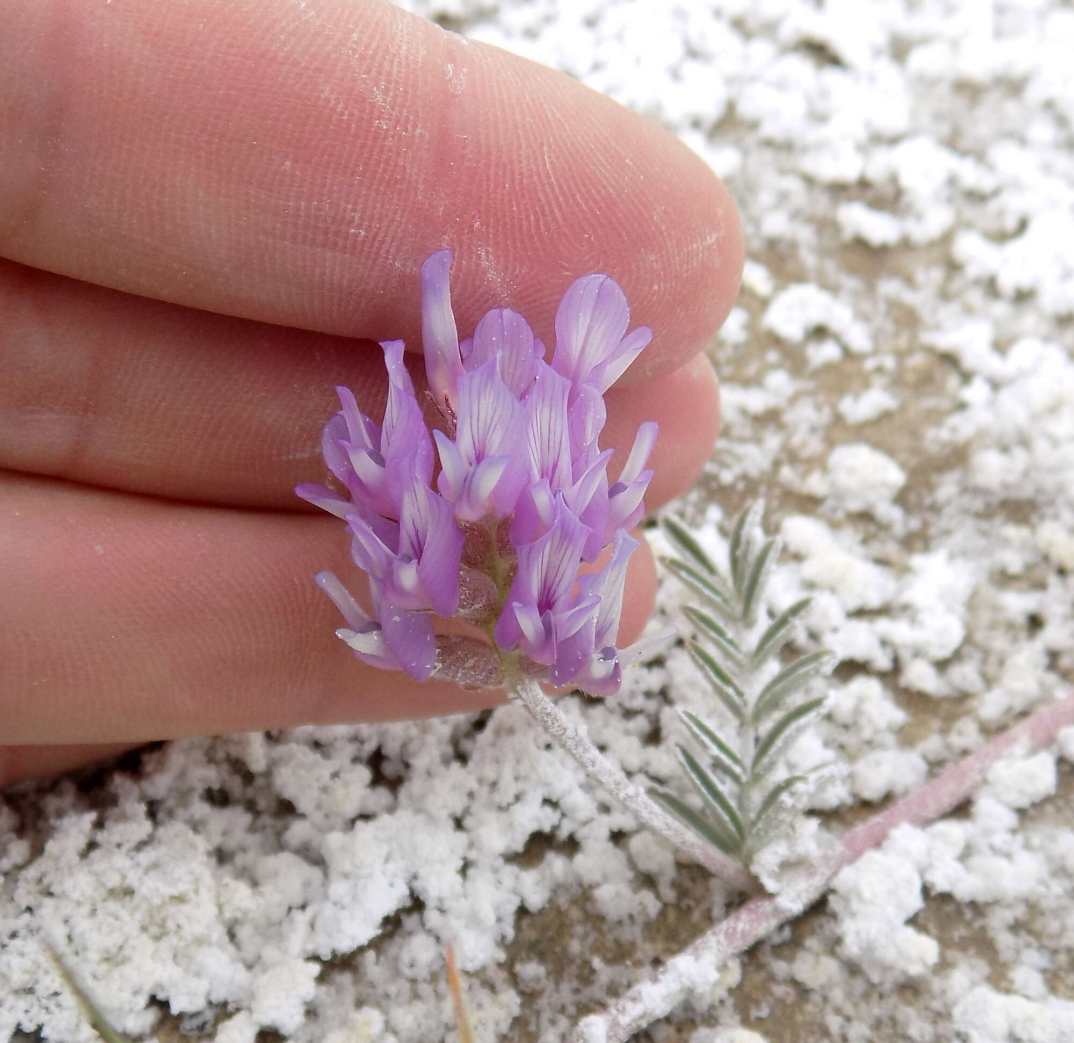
- From this photo, how wide is the purple flower cluster near (493, 495)?
- 2.0cm
- Camera-to-green flower stem near (621, 782) range?
- 10.6cm
- what's the real distance the pale purple petal near (438, 329) to the purple flower cluster near (493, 495)
- 1.0cm
